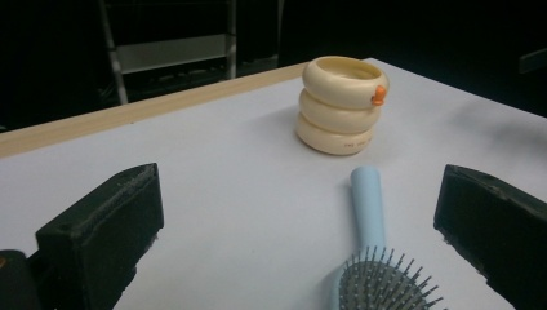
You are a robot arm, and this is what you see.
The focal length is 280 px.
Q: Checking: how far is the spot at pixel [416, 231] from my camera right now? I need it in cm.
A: ~27.0cm
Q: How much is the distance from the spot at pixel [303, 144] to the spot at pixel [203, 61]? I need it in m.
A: ~1.998m
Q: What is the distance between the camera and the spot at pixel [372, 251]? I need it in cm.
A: ~23.0cm
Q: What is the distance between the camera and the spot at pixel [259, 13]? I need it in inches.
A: ~85.5in
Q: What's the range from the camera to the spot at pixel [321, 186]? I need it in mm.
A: ~307mm
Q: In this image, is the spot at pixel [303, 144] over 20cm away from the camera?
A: yes
